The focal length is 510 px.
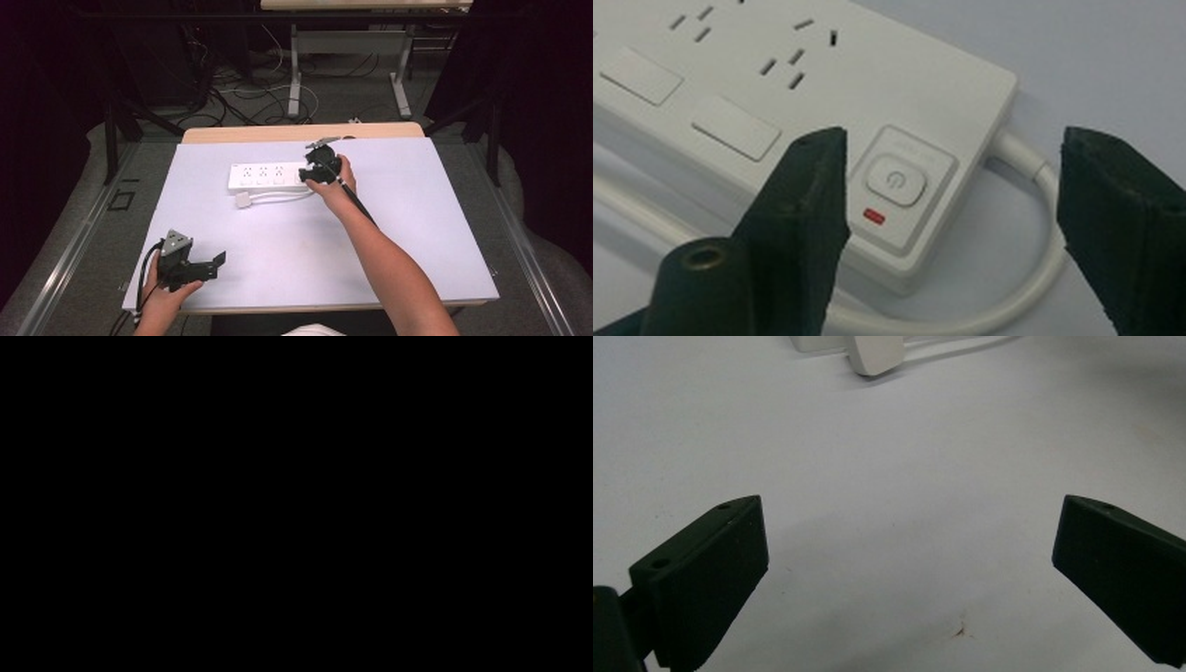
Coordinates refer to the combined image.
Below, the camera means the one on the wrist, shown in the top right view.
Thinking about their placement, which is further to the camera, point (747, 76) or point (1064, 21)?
point (1064, 21)

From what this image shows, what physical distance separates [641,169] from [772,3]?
8.2 centimetres

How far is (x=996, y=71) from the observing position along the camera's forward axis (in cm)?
18.5

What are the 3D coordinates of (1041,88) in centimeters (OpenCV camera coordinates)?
(6.4, -3.4, 21.1)

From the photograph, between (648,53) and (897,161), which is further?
(648,53)

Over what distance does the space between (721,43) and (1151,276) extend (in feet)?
0.555

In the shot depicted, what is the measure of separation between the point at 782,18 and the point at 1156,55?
0.161 m

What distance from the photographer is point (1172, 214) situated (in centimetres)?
7.0

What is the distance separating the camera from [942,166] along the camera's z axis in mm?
166

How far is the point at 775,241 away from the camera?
72mm

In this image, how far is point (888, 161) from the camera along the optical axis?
16.7 centimetres

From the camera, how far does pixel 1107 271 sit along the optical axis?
8.1 centimetres

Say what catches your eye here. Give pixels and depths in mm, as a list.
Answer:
- strip (704, 55): 191 mm
- round power button (897, 179): 164 mm
- small red light (873, 214): 159 mm

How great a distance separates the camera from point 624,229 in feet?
0.616

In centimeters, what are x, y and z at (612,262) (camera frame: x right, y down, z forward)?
(-9.5, 3.2, 18.3)

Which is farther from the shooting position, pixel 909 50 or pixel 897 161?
pixel 909 50

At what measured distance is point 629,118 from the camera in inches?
7.08

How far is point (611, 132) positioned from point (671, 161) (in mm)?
31
